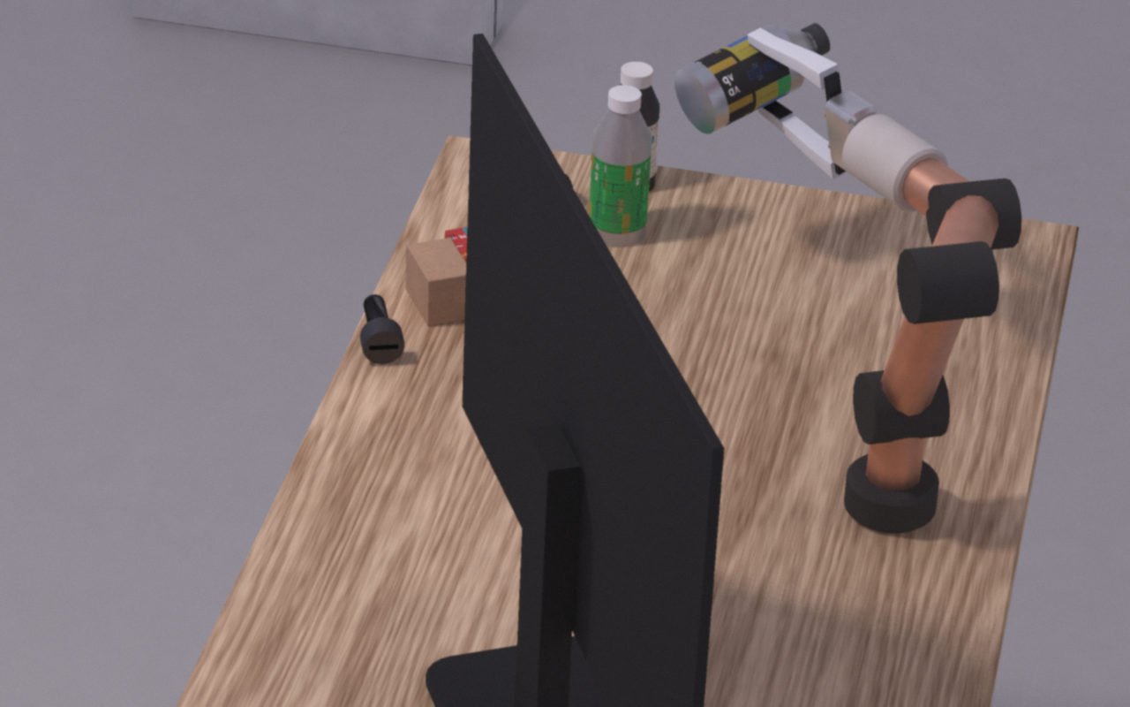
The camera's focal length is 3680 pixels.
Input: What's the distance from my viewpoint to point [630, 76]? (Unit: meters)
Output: Approx. 3.46 metres.
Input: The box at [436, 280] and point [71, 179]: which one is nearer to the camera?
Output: The box at [436, 280].
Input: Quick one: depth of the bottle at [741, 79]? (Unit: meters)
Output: Approx. 3.31 metres.
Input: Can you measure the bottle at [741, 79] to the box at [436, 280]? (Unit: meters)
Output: Approx. 0.33 metres.
